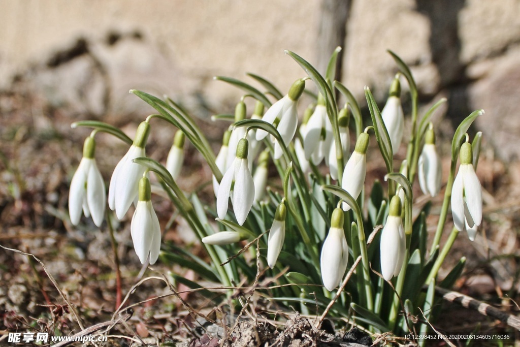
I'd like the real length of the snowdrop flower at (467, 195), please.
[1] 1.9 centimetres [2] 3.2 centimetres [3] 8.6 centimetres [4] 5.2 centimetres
2

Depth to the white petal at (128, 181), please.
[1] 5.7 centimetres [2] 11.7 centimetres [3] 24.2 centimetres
3

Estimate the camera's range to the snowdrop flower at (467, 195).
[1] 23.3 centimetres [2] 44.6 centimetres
1

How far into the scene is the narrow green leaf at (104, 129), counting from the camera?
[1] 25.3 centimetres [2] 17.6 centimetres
1

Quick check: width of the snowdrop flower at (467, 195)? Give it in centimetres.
1.0 centimetres

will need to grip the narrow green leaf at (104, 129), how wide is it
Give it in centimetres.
0.3 centimetres

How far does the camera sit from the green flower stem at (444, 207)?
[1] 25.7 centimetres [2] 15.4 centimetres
1

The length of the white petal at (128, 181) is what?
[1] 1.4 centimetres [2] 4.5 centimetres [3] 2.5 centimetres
3

